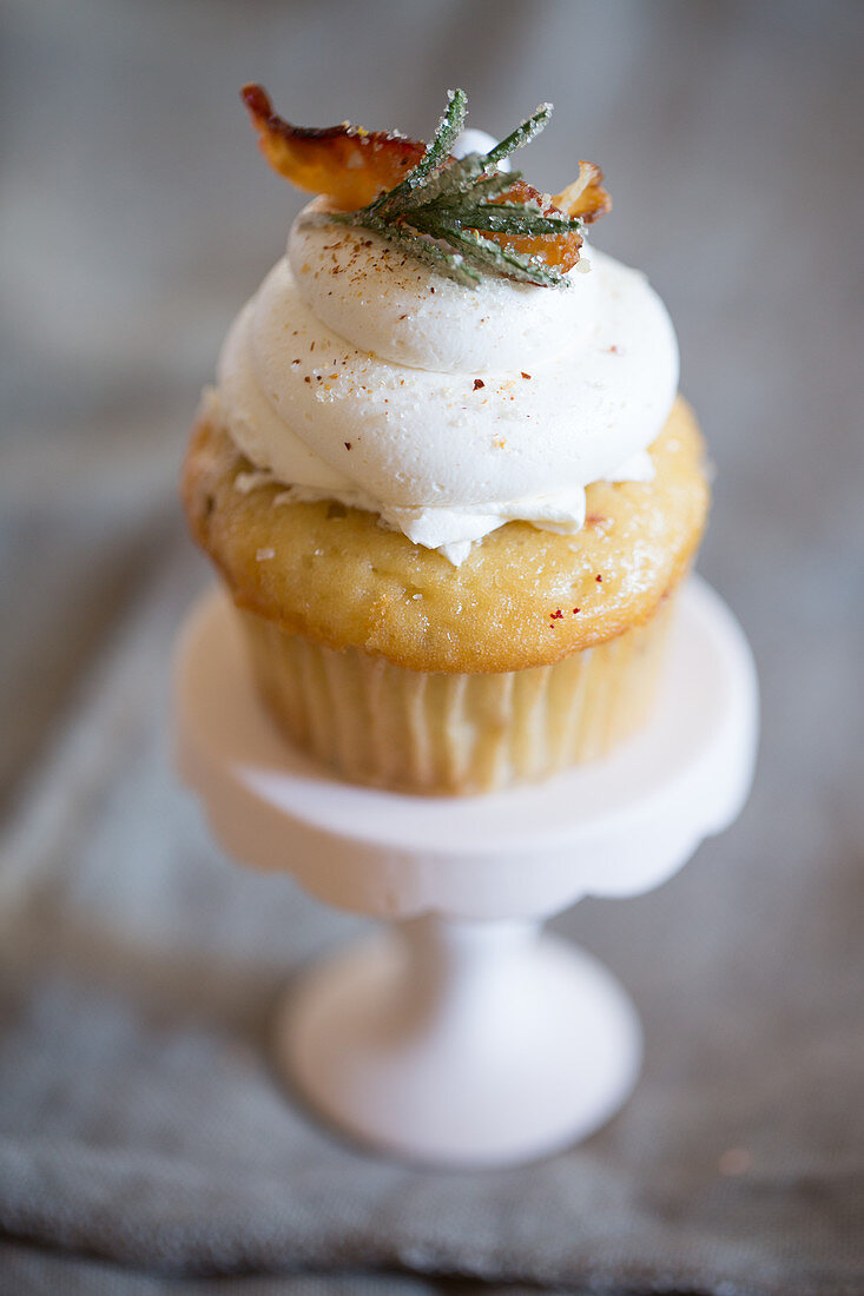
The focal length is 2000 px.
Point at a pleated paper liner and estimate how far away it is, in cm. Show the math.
Location: (456, 712)
Edge pixels: (270, 712), (652, 703)
Size in pixels = sqrt((652 - 270)^2 + (712 - 703)^2) = 382 px
Real size: about 5.2 cm
Distance = focal length * real size / size in pixels = 2000 * 5.2 / 382 = 27.2 cm
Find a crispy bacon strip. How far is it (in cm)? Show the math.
Location: (389, 163)
Edge pixels: (255, 126), (594, 219)
Size in pixels = sqrt((594 - 255)^2 + (219 - 126)^2) = 352 px
Real size: about 4.5 cm
Distance = focal length * real size / size in pixels = 2000 * 4.5 / 352 = 25.6 cm
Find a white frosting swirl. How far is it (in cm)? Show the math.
Location: (446, 388)
Edge pixels: (219, 368), (671, 403)
Size in pixels = sqrt((671 - 219)^2 + (403 - 368)^2) = 453 px
Real size: about 5.7 cm
Distance = focal length * real size / size in pixels = 2000 * 5.7 / 453 = 25.2 cm
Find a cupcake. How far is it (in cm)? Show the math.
Location: (448, 465)
Edge pixels: (411, 144), (479, 787)
Size in pixels = sqrt((479 - 411)^2 + (787 - 144)^2) = 647 px
Real size: about 8.3 cm
Distance = focal length * real size / size in pixels = 2000 * 8.3 / 647 = 25.7 cm
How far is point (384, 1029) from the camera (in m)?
0.332
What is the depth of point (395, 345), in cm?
25.1
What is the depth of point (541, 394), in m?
0.251
